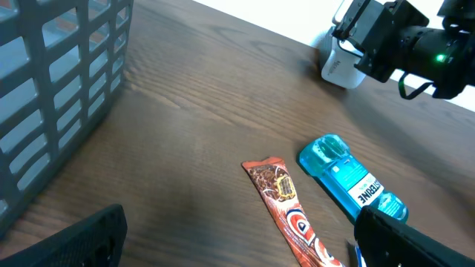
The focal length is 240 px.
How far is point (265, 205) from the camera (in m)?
0.26
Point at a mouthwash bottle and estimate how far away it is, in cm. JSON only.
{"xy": [342, 175], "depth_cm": 28.5}
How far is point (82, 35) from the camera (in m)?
0.14
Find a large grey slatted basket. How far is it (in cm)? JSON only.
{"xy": [63, 107], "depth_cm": 15.5}
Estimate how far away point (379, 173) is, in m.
0.36
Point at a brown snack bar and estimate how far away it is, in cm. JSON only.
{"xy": [268, 173], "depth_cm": 26.7}
